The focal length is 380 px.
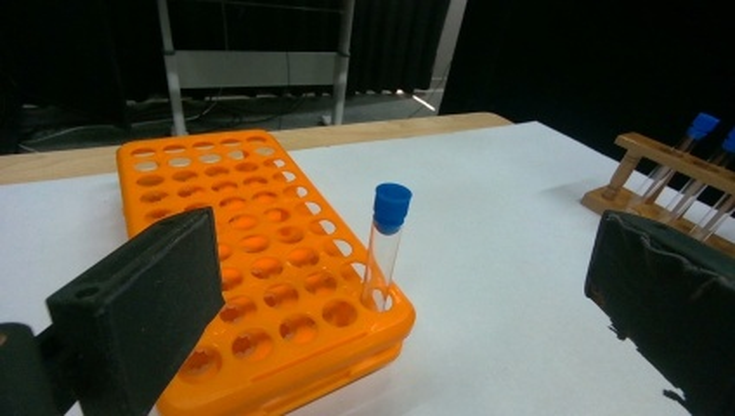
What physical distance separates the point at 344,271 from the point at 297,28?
2007 mm

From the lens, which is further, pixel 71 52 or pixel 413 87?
pixel 413 87

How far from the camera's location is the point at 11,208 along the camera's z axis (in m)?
0.288

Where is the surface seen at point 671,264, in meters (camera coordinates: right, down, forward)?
(0.054, 0.010, 0.067)

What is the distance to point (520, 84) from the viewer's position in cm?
131.3

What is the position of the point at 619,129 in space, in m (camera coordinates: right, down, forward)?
(0.709, -0.225, 1.052)

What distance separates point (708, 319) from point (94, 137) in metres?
1.981

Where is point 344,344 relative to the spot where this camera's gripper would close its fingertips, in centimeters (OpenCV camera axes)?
(-2.1, 5.7, 6.7)

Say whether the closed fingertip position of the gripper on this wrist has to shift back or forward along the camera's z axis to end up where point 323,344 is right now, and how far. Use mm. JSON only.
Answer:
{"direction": "forward", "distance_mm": 63}

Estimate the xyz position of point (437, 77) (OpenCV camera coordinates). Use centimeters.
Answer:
(50.3, -94.7, 270.2)

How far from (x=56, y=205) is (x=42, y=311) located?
0.375 feet

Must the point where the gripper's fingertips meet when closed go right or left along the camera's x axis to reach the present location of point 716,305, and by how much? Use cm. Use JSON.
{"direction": "right", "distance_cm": 4.6}

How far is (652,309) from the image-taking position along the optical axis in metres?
0.071

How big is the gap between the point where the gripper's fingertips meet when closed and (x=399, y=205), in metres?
0.051

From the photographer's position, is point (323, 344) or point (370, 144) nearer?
point (323, 344)

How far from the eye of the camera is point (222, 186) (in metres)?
0.276

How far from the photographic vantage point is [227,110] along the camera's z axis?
6.522ft

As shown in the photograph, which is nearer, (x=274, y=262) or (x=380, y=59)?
(x=274, y=262)

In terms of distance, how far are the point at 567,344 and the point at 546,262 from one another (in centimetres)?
8.8

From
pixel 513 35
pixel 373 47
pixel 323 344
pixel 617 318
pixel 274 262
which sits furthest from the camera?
pixel 373 47

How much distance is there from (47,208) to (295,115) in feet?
6.025

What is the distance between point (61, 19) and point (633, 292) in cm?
177.1

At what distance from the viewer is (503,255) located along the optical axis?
33.0cm

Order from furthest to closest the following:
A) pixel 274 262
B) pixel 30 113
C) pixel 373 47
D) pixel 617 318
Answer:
pixel 373 47 → pixel 30 113 → pixel 274 262 → pixel 617 318

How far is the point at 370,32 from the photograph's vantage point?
7.220 ft

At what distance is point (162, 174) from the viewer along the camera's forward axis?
272mm

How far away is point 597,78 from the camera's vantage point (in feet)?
3.545
